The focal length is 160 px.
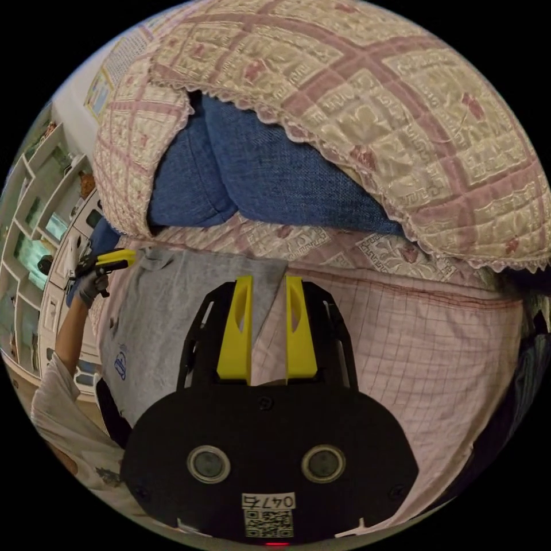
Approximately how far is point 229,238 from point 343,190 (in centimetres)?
27.2

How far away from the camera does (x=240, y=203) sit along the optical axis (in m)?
0.30

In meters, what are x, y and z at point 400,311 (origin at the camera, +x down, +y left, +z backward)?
(0.042, -0.166, -0.181)

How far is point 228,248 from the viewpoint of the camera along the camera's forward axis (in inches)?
13.36

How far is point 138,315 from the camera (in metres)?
0.34

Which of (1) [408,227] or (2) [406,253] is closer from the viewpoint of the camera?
(1) [408,227]

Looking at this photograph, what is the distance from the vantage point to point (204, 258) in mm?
343

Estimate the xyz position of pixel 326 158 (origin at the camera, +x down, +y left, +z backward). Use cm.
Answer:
(-12.3, -4.9, -13.1)

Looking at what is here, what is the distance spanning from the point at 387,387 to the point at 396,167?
0.25m

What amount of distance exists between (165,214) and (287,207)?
0.36 m

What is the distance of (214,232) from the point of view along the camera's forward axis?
385 millimetres

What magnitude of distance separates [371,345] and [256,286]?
0.648ft

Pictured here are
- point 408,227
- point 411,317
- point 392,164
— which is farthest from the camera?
point 411,317

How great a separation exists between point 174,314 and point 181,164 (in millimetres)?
326

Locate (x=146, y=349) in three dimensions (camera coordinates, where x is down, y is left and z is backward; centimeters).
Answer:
(16.2, 31.2, -28.3)

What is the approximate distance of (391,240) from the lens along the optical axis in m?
0.23

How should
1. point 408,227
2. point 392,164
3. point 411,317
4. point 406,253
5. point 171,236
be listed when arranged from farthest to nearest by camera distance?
point 171,236 → point 406,253 → point 411,317 → point 408,227 → point 392,164

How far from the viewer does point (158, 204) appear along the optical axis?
1.087 ft

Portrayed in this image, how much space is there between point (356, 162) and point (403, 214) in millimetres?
76

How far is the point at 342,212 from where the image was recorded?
18.9 cm

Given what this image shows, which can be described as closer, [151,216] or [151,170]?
[151,170]

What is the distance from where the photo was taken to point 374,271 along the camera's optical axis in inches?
8.50

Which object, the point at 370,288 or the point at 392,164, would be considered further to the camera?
the point at 370,288
